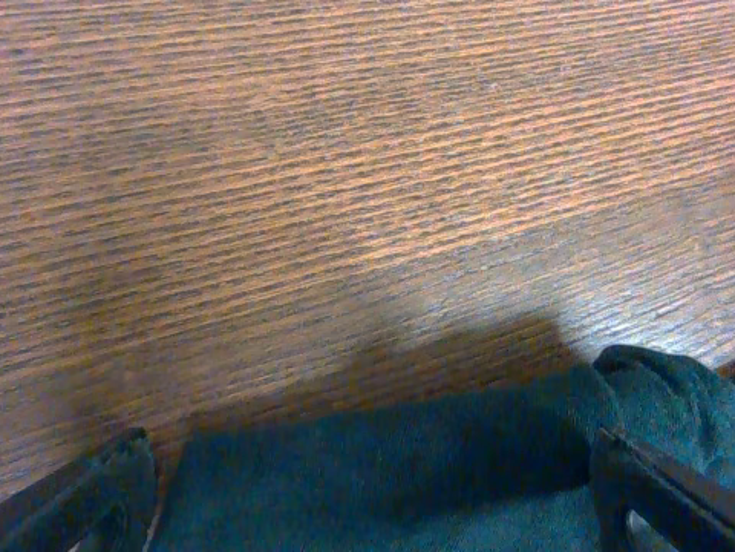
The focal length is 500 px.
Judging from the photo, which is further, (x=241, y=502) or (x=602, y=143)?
(x=602, y=143)

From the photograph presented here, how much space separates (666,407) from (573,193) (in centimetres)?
5.8

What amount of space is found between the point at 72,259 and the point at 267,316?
4.0 centimetres

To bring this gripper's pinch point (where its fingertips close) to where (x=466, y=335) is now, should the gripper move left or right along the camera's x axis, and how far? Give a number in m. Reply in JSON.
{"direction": "right", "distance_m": 0.024}

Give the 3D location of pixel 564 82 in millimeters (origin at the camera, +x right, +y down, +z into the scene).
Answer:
(53, -52, 133)

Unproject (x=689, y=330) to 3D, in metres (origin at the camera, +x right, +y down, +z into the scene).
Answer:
(0.092, 0.016, 0.140)

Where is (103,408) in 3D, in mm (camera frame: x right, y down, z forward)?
(-53, 27, 100)

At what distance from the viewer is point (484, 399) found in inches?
4.20

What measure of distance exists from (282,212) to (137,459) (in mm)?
57

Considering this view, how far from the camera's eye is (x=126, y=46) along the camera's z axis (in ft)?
0.343

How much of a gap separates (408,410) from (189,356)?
0.157 feet

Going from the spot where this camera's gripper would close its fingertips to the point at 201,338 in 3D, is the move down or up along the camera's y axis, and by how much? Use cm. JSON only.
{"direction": "up", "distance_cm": 2.1}

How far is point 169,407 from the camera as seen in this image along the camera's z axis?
103mm

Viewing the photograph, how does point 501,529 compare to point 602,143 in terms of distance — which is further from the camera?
point 602,143

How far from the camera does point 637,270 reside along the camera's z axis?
0.136 meters

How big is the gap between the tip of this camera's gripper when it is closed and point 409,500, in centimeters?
1.6

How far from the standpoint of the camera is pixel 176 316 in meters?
0.105

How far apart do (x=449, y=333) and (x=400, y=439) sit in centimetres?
3.0

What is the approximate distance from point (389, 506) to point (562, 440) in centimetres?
3.8

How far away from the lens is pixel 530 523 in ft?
0.345

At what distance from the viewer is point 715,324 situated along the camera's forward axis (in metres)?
0.143

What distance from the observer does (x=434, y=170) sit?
12.2 cm

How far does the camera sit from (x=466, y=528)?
0.103 metres

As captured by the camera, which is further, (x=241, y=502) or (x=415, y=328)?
(x=415, y=328)

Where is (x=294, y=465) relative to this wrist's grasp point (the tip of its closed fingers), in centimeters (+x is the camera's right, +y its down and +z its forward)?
(-1.5, 0.4, 0.5)
